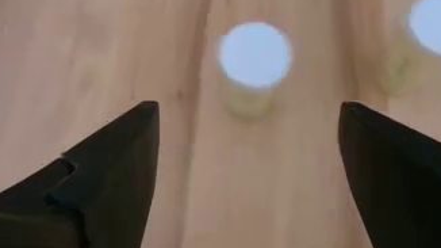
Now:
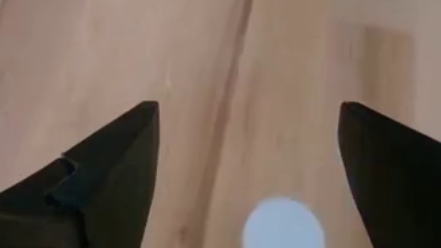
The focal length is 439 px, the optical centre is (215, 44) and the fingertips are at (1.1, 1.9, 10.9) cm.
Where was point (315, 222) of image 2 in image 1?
[284, 40]
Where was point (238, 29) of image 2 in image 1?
out of view
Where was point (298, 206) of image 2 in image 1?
[272, 30]
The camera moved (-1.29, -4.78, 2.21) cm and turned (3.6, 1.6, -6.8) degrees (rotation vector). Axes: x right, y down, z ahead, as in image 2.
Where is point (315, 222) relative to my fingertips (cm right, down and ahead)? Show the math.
In image 1: (284, 40)
Lens distortion: small
Corrected for the turn = (284, 40) rotated by (-3.6, -1.6, 6.8) degrees = (270, 75)
Parallax in y = 75 − 222 = -147 px
Pixels from centre = 75 − 44 = 31 px
Depth = (focal length × move down − pixels from centre × move ahead) / parallax = (439 × (-4.78) − 31 × 2.21) / (-147) = (-2098.42 − 68.51) / (-147) = -2166.93 / (-147) = 14.7 cm
Right of the camera = (x − centre x) × depth / focal length = (315 − 215) × 14.7 / 439 = 3.3 cm
Down from the camera = (y − centre y) × depth / focal length = (222 − 44) × 14.7 / 439 = 6.0 cm
Offset = (right, down, depth) − fingertips = (3.3, 6.0, 14.7) − (1.1, 1.9, 10.9) = (2.2, 4.1, 3.8) cm
Between the fingers? no
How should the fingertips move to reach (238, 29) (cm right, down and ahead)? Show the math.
In image 1: out of view, so can't triangulate
Depth by eye ≈ 24.3 cm
Right of the camera = (x − centre x) × depth / focal length = (238 − 215) × 24.3 / 439 = 1.3 cm
Down from the camera = (y − centre y) × depth / focal length = (29 − 44) × 24.3 / 439 = -0.8 cm
Offset = (right, down, depth) − fingertips = (1.3, -0.8, 24.3) − (1.1, 1.9, 10.9) = (0.2, -2.7, 13.4) cm
Between the fingers? no
